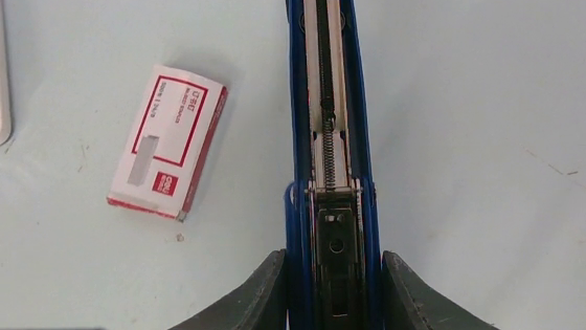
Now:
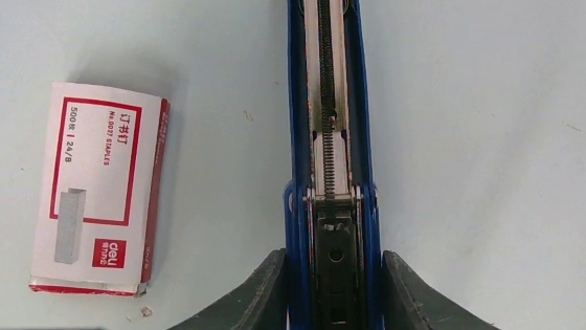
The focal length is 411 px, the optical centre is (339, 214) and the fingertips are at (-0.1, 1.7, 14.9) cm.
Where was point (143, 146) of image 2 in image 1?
[204, 115]
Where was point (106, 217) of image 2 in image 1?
[168, 158]
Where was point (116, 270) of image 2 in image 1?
[167, 197]
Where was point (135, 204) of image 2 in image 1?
[190, 154]
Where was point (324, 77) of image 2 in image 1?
[324, 83]
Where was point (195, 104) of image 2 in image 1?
[245, 96]
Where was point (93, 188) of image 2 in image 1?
[164, 136]
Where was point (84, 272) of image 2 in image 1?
[145, 193]
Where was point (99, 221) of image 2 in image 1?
[163, 160]
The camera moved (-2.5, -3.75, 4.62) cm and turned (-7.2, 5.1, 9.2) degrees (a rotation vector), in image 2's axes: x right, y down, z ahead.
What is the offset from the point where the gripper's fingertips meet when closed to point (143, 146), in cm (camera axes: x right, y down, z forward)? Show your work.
Same point in image 1: (204, 115)
Lens distortion: small
With the camera's turn undone = (204, 115) rotated by (7.2, -5.1, -9.2) degrees = (137, 82)
Disparity in y = 82 - 146 = -64 px
Pixels from centre = 82 - 214 = -132 px
Depth = (focal length * move down - pixels from centre * move ahead) / disparity = (411 * (-3.75) - (-132) * 4.62) / (-64) = (-1541.25 - (-609.84)) / (-64) = -931.41 / (-64) = 14.6 cm
Right of the camera = (x - centre x) * depth / focal length = (143 - 339) * 14.6 / 411 = -7.0 cm
Down from the camera = (y - centre y) * depth / focal length = (146 - 214) * 14.6 / 411 = -2.4 cm
From the fingertips = (right, down, depth) - fingertips = (-7.0, -2.4, 14.6) - (-0.1, 1.7, 14.9) = (-6.9, -4.1, -0.3) cm
Is that point where the fingertips would close? no
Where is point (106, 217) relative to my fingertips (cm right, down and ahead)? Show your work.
Same point in image 1: (168, 158)
Lens distortion: small
With the camera's turn undone = (168, 158) rotated by (7.2, -5.1, -9.2) degrees = (107, 134)
Disparity in y = 134 - 217 = -83 px
Pixels from centre = 134 - 214 = -80 px
Depth = (focal length * move down - pixels from centre * move ahead) / disparity = (411 * (-3.75) - (-80) * 4.62) / (-83) = (-1541.25 - (-369.6)) / (-83) = -1171.65 / (-83) = 14.1 cm
Right of the camera = (x - centre x) * depth / focal length = (106 - 339) * 14.1 / 411 = -8.0 cm
Down from the camera = (y - centre y) * depth / focal length = (217 - 214) * 14.1 / 411 = 0.1 cm
From the fingertips = (right, down, depth) - fingertips = (-8.0, 0.1, 14.1) - (-0.1, 1.7, 14.9) = (-7.9, -1.6, -0.8) cm
Is that point where the fingertips would close? no
